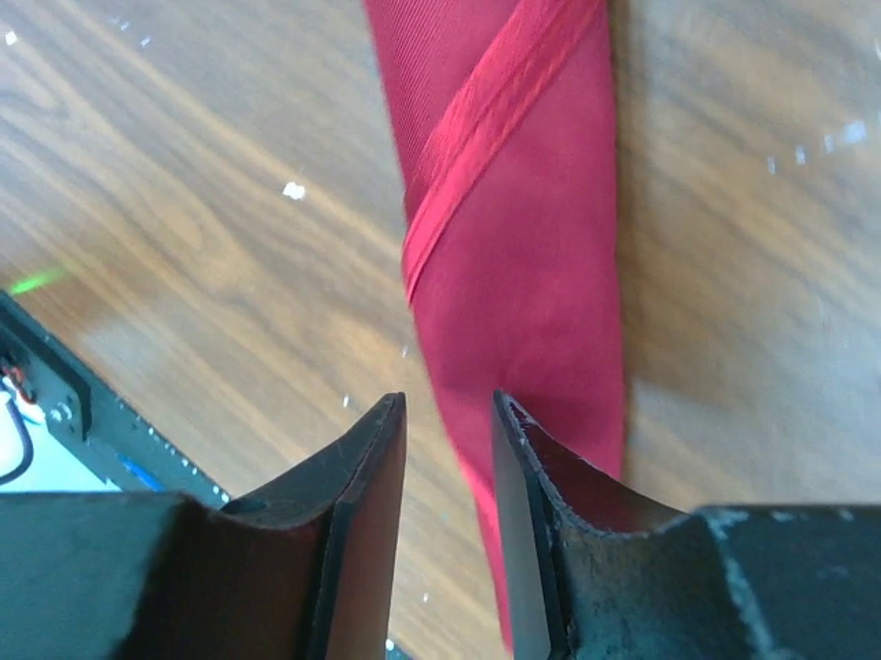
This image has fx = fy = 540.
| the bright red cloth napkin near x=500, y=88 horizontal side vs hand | Right. |
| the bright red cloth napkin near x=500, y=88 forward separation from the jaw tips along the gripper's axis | 4 cm. |
